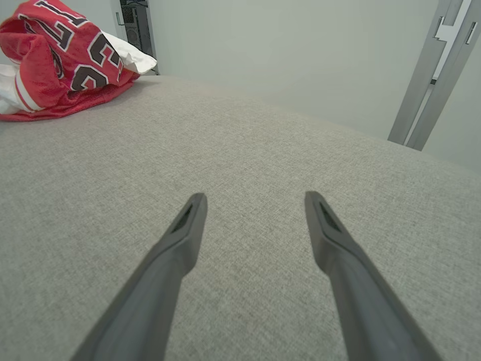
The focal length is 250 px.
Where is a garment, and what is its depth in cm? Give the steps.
Location: (56, 60)
Edge pixels: (31, 120), (91, 22)
Size in pixels = √((91 − 31)² + (120 − 22)²) = 115 px
Physical size ≈ 14.3 cm
Depth = focal length × physical size ÷ size in pixels = 250 × 14.3 ÷ 115 = 31.1 cm
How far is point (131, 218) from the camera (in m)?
0.171
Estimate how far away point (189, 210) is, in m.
0.098
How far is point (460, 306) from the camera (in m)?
0.126
